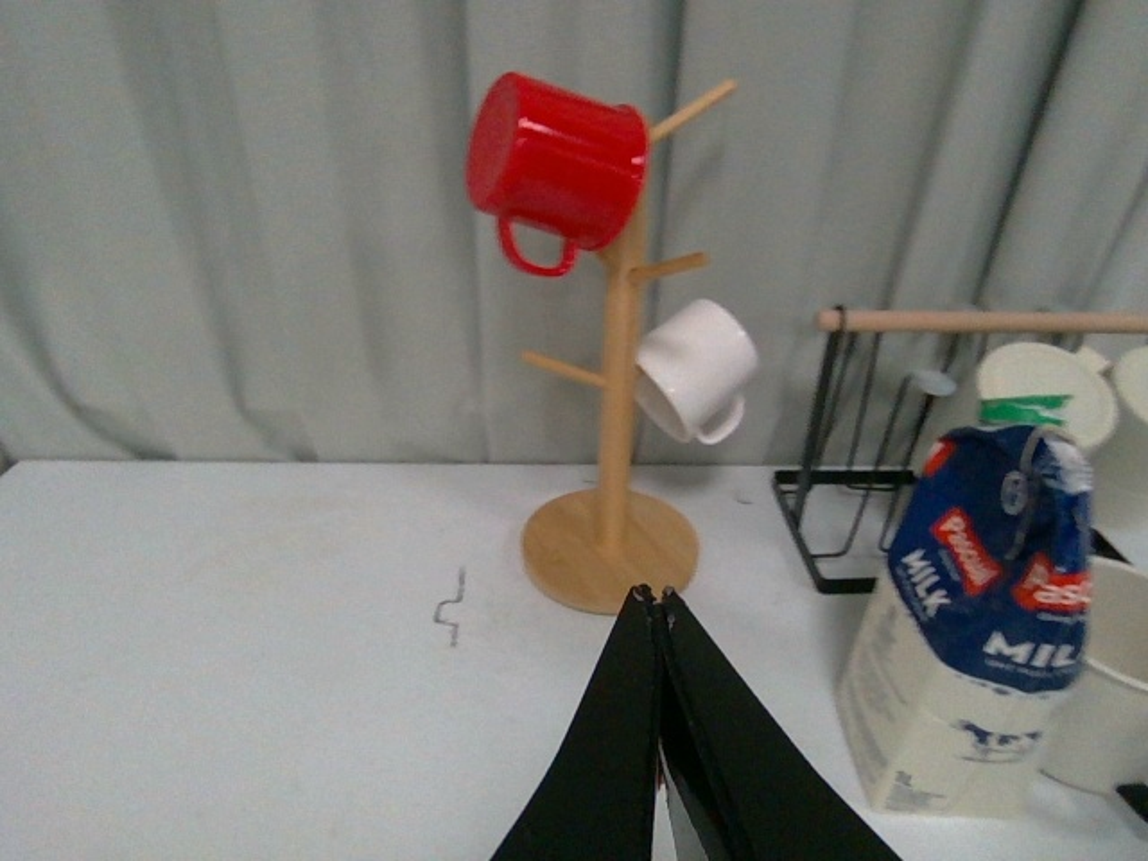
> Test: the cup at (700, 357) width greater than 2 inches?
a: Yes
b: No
a
